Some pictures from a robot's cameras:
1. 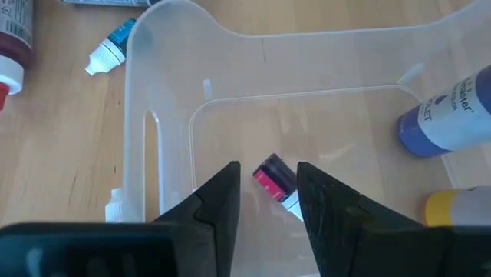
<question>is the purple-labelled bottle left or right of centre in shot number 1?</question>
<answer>Right</answer>
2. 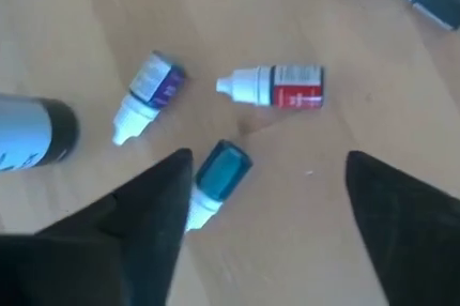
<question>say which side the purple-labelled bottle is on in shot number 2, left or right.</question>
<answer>Left</answer>
